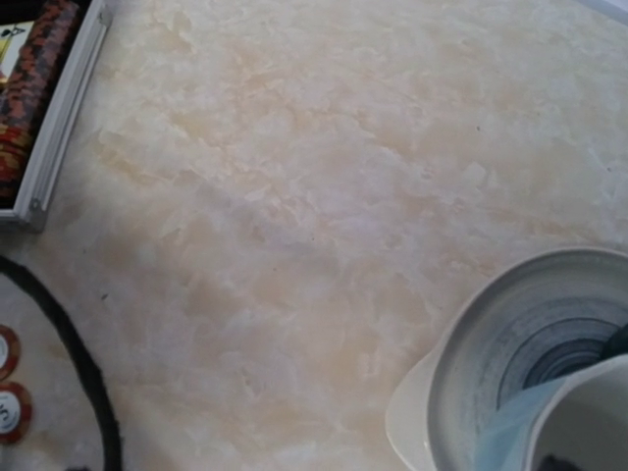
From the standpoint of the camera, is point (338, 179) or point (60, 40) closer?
point (338, 179)

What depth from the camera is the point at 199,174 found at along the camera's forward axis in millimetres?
332

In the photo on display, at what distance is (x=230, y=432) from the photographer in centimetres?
26.9

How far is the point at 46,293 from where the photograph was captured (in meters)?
0.309

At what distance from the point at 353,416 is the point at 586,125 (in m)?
0.253

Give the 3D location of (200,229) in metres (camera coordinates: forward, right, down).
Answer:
(0.316, -0.069, -0.004)

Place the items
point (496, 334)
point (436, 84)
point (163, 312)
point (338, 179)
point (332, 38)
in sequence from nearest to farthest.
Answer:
point (496, 334) < point (163, 312) < point (338, 179) < point (436, 84) < point (332, 38)

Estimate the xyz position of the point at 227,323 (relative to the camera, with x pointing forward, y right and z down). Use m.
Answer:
(0.292, -0.048, 0.052)

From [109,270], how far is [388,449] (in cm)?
20.3

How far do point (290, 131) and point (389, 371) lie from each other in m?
0.170

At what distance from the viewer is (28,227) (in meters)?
0.320

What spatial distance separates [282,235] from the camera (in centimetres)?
31.0

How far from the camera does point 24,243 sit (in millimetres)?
324

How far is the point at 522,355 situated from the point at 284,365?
0.134m

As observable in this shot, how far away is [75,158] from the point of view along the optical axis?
34.7cm

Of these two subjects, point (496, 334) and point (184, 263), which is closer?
point (496, 334)

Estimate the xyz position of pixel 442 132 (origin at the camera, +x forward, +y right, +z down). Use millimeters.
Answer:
(328, 90, -69)

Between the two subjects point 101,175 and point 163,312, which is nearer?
point 163,312

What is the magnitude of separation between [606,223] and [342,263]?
174 mm

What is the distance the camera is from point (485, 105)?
13.14 inches

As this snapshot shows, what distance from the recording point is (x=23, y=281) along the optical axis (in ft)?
1.030

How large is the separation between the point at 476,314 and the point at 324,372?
3.55 inches

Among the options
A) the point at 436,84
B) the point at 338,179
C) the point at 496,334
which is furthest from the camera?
the point at 436,84
